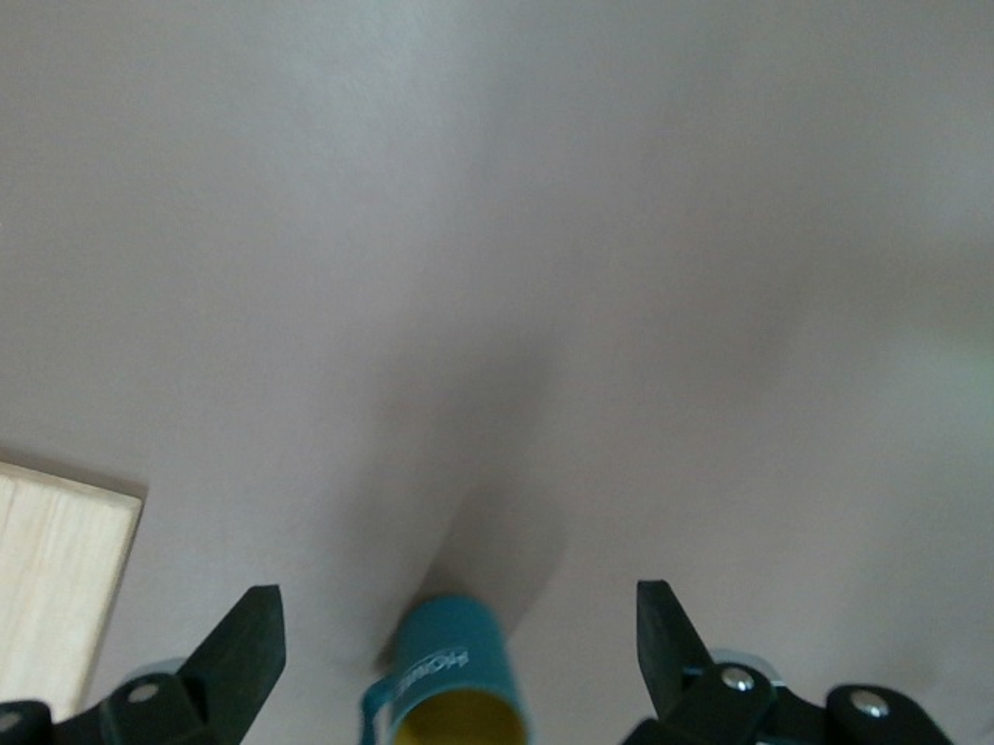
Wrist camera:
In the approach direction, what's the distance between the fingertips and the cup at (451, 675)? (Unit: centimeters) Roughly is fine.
14 centimetres.

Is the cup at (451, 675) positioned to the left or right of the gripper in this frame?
Left.

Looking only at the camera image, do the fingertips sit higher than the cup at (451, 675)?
Yes.

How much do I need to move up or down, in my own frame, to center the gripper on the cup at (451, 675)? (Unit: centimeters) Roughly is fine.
Down by 12 centimetres.

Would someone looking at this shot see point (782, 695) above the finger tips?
No.

